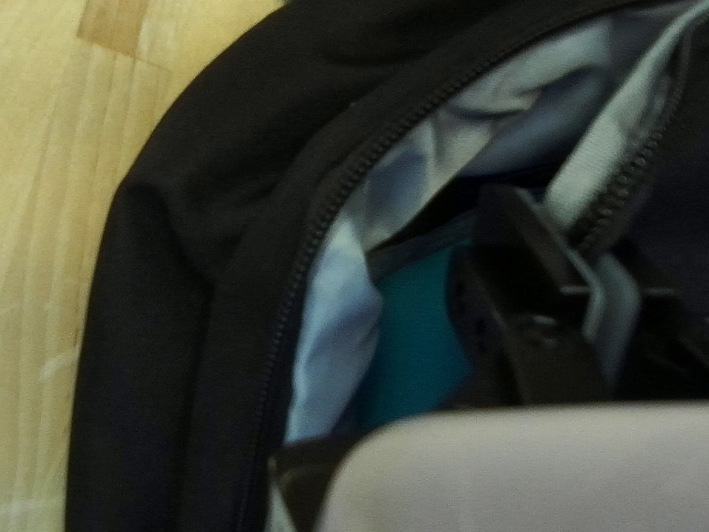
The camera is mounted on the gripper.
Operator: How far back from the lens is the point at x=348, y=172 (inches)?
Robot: 6.0 inches.
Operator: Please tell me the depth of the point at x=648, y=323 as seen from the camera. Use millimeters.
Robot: 129 millimeters.
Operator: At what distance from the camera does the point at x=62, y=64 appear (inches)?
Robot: 7.1 inches.
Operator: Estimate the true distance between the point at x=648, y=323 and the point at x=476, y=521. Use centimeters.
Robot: 6.6 centimeters.
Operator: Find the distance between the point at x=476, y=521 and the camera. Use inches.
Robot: 2.9 inches.
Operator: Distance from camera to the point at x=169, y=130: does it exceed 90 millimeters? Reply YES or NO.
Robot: YES.
